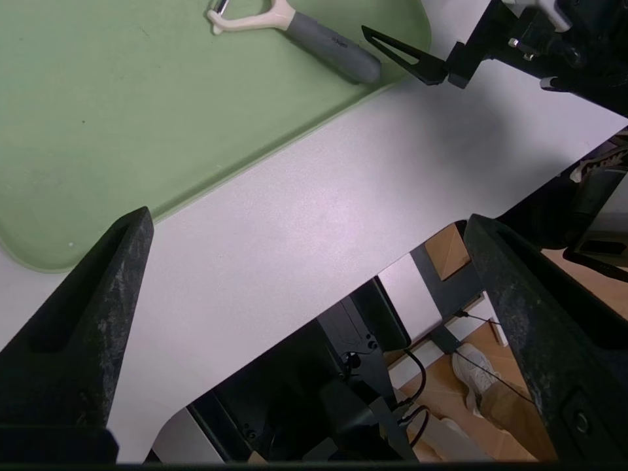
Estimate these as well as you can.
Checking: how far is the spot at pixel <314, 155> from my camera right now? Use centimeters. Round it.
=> Approximately 36 cm.
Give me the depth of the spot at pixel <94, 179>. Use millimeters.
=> 291 mm or so.
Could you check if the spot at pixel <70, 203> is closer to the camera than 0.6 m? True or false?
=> true
